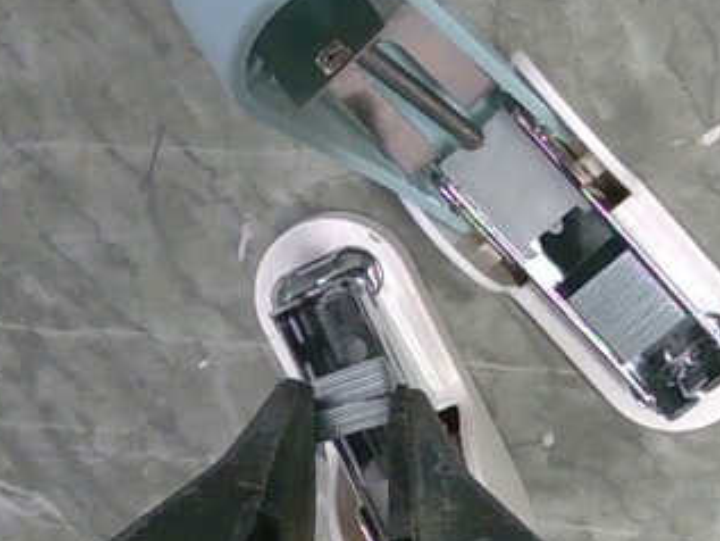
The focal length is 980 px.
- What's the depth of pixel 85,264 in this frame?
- Somewhere near 182 mm.
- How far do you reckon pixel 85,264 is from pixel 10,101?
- 32 mm
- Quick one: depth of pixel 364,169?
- That's 127 mm.
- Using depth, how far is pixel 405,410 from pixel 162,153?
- Straight line: 72 mm.
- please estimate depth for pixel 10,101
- The camera is 178 mm from pixel 10,101.
